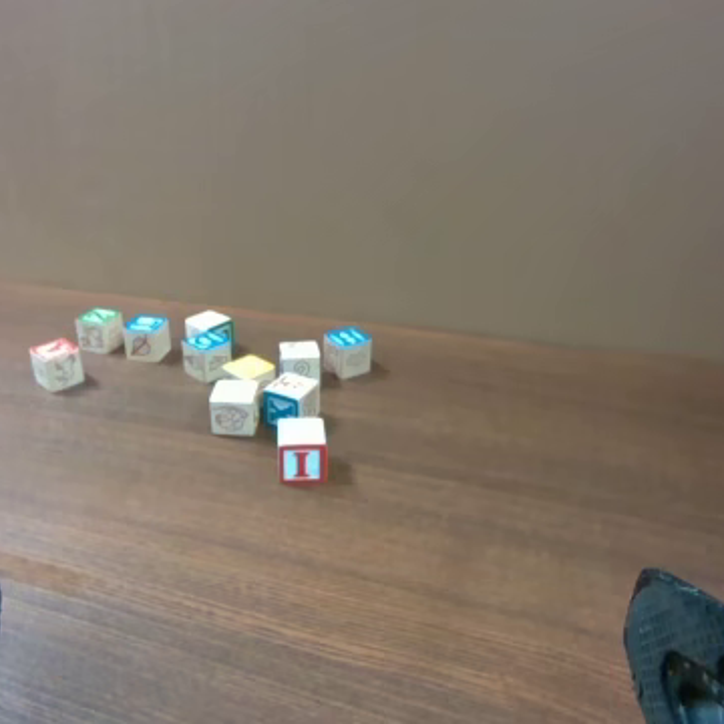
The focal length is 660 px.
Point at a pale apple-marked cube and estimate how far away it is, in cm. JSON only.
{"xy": [236, 393], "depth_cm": 45.8}
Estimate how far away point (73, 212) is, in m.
0.693
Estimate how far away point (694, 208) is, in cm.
52.0
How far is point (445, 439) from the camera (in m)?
0.456
